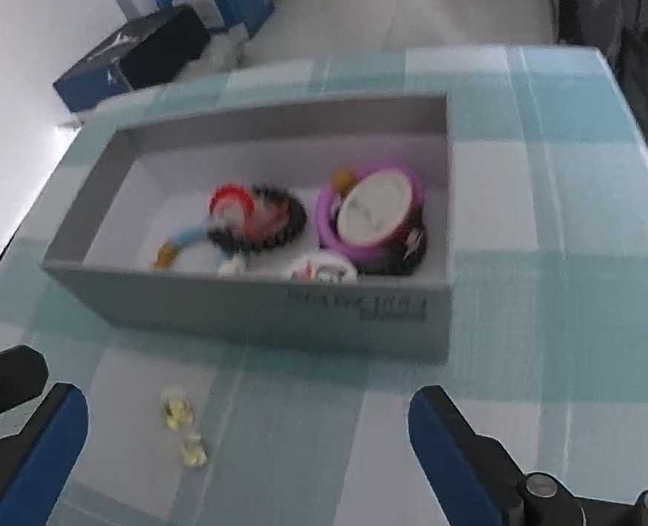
pixel (x=248, y=363) depth (from camera) ... 20.5 cm
pixel (x=36, y=205) to pixel (x=325, y=42) straight line ... 107.6 cm
pixel (x=319, y=454) depth (from camera) ... 17.4 cm
sensor-to-pixel (x=325, y=42) distance ... 119.2 cm
range pixel (x=474, y=271) to pixel (x=248, y=363) ... 11.3 cm
nearer to lens (pixel (x=174, y=319) / pixel (x=31, y=471)) ... pixel (x=31, y=471)
